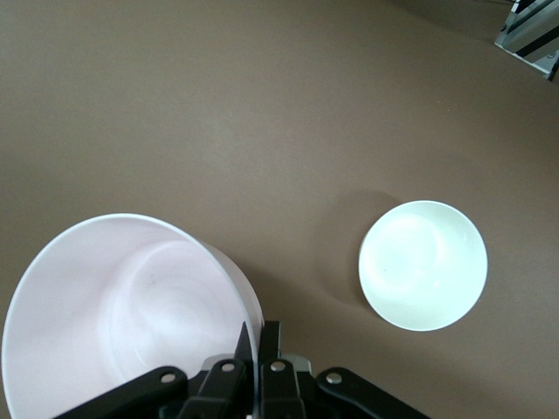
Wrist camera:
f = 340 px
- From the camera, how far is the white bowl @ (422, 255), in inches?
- 13.2 in.
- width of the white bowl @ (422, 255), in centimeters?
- 11.6 cm.
